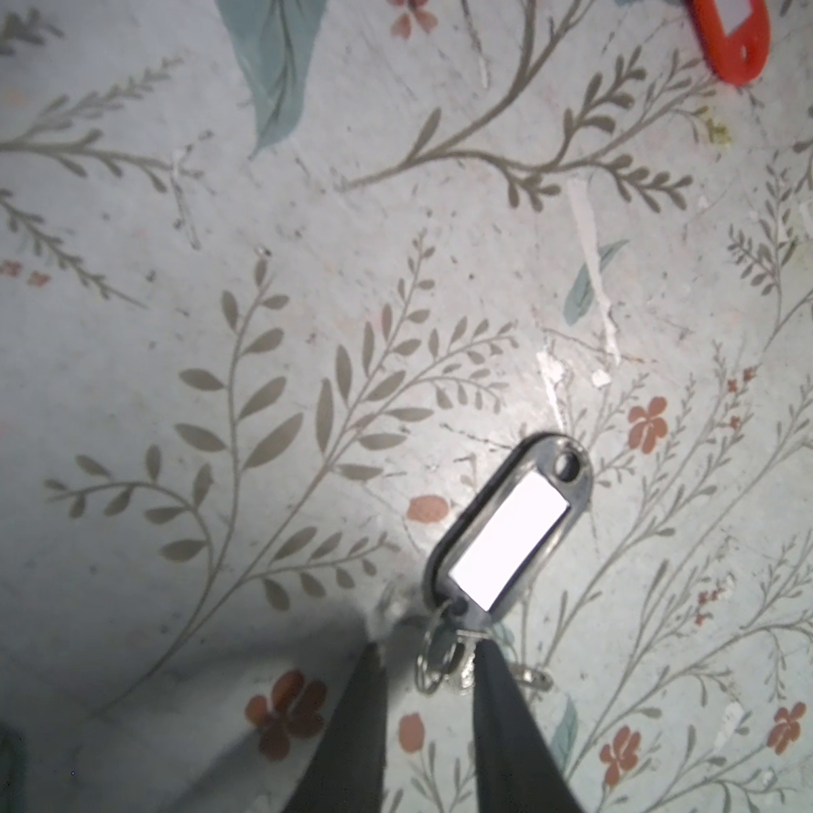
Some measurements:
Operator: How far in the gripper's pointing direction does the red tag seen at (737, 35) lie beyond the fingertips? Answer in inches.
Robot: 3.0 inches.
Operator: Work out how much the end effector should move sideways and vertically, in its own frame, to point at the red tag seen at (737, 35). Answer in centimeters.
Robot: You'd move 7.7 centimeters right and 11.4 centimeters up.
